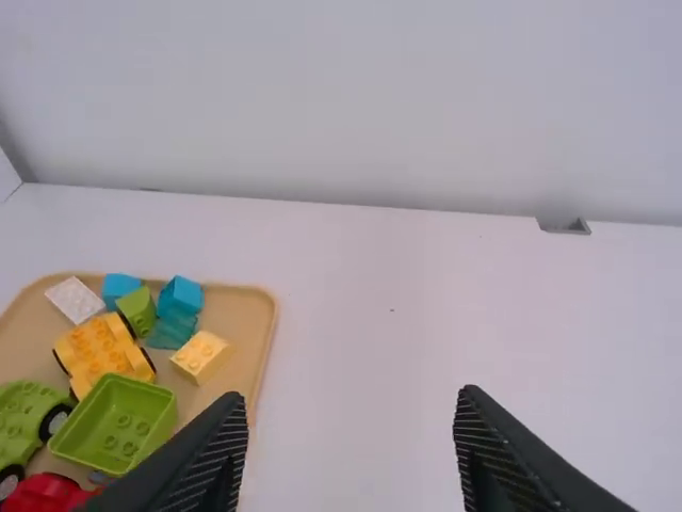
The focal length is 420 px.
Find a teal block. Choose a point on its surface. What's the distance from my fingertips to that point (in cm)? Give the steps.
Where the fingertips would meet: at (352, 411), depth ≈ 9.5 cm
Teal block: at (169, 328), depth ≈ 39.0 cm
Forward = object depth - fingertip depth = 39.0 - 9.5 = 29.5 cm
Right of the fingertips ≈ -17.0 cm
Down from the fingertips ≈ 2.9 cm
Total distance = sqrt(forward^2 + right^2 + down^2) = sqrt(29.5^2 + (-17.0)^2 + 2.9^2) = 34.2 cm
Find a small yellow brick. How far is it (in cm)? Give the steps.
Position in the image: (198, 355)
Opposite edges: (183, 373), (219, 337)
Apparent size = sqrt((219 - 183)^2 + (373 - 337)^2) = 51 px
Physical size ≈ 4.3 cm
Depth = focal length * physical size / apparent size = 420 * 4.3 / 51 = 35.4 cm
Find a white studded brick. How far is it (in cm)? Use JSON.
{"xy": [75, 301], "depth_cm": 41.1}
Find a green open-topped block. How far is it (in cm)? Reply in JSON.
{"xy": [115, 422], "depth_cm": 31.4}
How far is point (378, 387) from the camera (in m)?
0.371
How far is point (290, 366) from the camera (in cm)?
38.4
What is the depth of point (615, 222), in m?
0.587
